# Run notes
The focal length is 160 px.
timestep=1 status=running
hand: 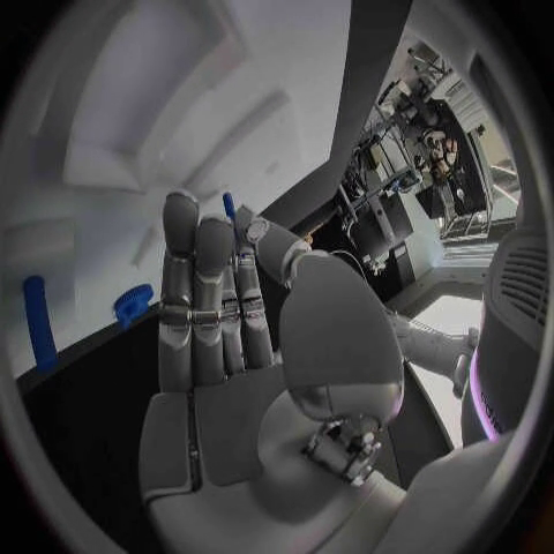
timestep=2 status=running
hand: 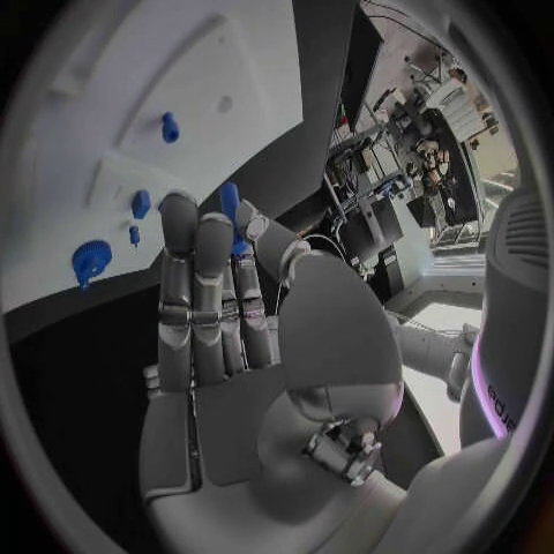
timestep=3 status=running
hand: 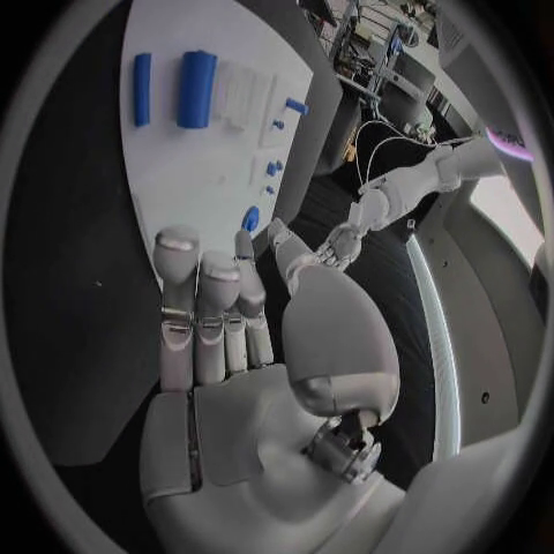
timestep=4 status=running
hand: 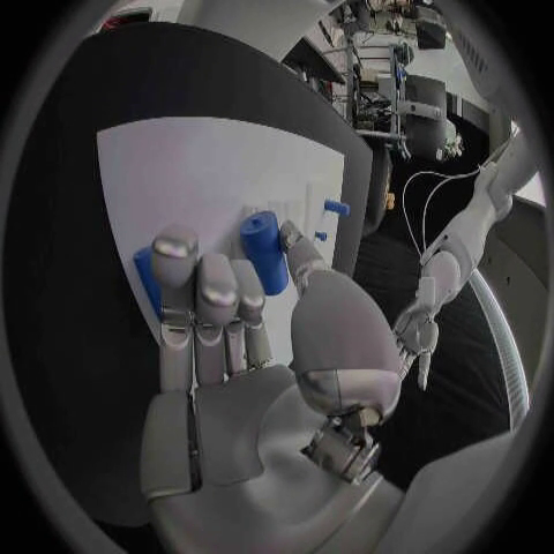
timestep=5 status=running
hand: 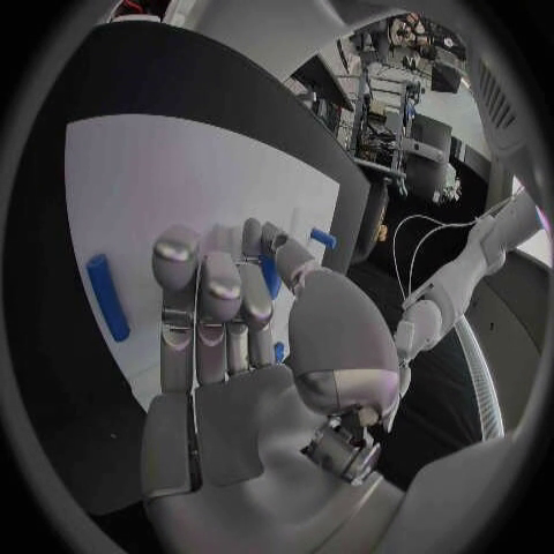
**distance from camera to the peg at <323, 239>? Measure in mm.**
Approx. 243 millimeters.

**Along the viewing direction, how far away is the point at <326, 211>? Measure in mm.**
Approx. 288 millimeters.

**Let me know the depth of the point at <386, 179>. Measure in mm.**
Approx. 1058 millimeters.

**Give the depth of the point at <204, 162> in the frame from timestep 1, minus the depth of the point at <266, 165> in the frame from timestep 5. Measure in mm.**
-59 millimeters.

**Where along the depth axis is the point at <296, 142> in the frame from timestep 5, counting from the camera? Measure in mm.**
Approx. 167 millimeters.

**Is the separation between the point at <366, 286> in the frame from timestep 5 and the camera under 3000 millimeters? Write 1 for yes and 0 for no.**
1

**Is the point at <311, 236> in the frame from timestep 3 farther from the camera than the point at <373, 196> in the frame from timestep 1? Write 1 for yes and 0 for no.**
1

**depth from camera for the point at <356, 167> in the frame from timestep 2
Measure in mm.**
Approx. 1089 millimeters.

